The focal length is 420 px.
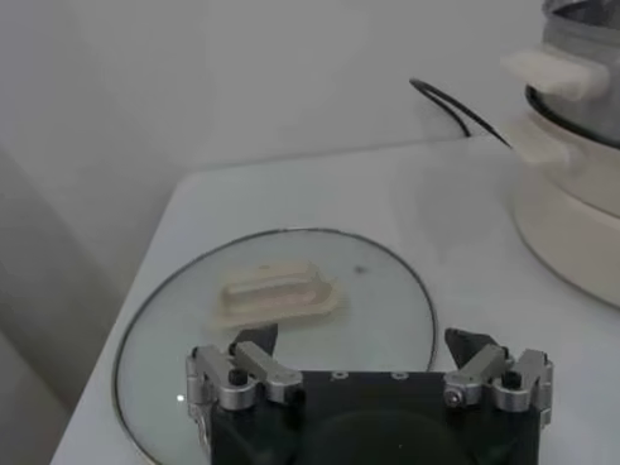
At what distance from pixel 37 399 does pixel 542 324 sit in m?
0.75

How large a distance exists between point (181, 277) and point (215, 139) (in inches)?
10.00

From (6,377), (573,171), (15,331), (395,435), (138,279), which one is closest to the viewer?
(395,435)

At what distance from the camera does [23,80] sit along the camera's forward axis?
1.817 feet

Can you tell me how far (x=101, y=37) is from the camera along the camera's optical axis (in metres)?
0.53

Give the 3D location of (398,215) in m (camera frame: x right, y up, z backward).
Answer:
(0.108, 0.020, -0.496)

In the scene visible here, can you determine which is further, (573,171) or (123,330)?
(123,330)

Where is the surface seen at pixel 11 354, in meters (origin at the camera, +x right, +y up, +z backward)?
(-0.443, -0.182, -0.648)

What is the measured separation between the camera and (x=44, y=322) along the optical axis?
0.78 meters

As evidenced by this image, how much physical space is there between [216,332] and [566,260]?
0.32 m

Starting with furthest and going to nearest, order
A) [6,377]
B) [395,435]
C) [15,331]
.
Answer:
[15,331]
[6,377]
[395,435]

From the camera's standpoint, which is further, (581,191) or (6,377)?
(6,377)

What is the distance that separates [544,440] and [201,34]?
1.844 feet

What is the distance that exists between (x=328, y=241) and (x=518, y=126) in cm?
22.1

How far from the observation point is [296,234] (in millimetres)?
479

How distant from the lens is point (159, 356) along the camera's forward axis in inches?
14.26

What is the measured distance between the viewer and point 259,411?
150 millimetres

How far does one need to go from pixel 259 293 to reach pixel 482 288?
0.21m

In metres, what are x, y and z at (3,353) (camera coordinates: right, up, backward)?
(-0.443, -0.175, -0.631)

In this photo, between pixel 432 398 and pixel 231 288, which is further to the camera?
pixel 231 288

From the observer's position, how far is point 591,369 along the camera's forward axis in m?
0.30

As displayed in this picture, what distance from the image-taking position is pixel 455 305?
374 millimetres

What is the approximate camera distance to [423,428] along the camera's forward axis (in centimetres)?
13.2
